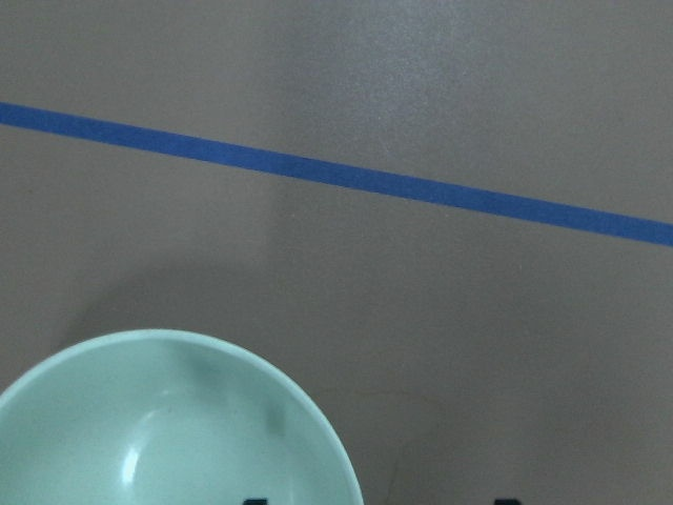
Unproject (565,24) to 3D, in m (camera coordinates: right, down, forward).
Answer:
(0.105, -0.104, 0.223)

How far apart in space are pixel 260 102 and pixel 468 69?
0.315 feet

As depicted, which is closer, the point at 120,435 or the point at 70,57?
the point at 120,435

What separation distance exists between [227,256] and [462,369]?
11.4 centimetres

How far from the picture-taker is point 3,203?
21.6 cm

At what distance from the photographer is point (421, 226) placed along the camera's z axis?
0.21 meters

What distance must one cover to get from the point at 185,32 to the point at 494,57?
0.14m

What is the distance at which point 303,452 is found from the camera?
0.18 meters

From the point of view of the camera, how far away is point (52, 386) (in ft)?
0.55

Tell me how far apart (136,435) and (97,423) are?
0.056 feet

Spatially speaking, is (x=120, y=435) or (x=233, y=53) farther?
(x=233, y=53)

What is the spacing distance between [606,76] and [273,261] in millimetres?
173

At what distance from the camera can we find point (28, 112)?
21.9cm

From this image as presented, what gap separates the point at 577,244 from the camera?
8.46 inches

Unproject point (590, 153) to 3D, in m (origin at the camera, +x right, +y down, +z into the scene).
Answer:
(0.114, -0.044, 0.218)

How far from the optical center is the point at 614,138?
0.22m

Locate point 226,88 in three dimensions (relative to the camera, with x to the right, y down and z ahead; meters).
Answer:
(-0.050, -0.074, 0.221)

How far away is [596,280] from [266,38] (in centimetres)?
18.4

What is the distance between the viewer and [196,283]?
21.3 centimetres

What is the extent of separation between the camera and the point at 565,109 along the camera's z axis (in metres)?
0.22
